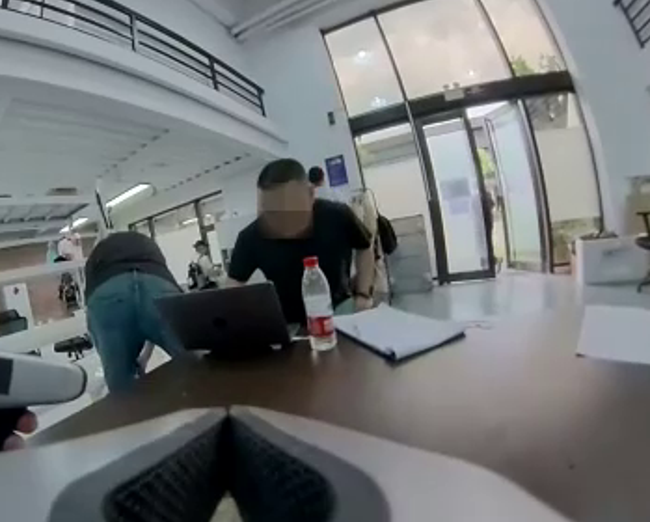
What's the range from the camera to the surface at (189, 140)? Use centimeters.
~296.8 centimeters.
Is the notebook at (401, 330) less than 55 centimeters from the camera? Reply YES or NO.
NO.
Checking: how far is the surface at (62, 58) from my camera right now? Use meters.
~1.054 meters.
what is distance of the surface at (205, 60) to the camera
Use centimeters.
~283.3 centimeters.
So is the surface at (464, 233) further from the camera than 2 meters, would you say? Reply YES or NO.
YES.
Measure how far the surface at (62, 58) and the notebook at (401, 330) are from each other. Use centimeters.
~237.5 centimeters.
